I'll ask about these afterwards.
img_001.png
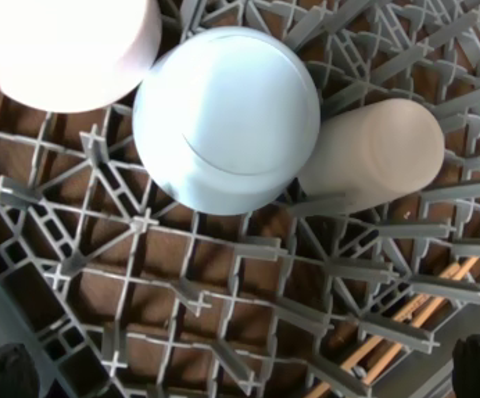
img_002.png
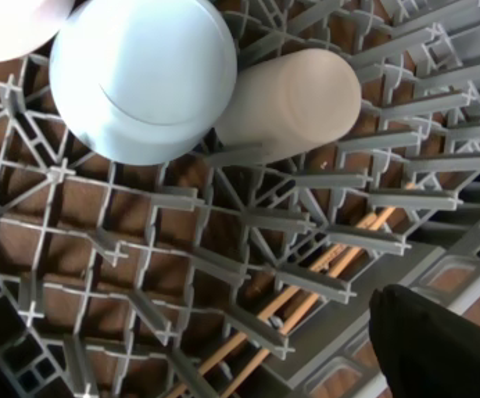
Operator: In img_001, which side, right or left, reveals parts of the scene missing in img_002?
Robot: Left
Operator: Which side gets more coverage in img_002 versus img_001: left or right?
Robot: Right
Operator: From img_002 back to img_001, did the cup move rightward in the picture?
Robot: Yes
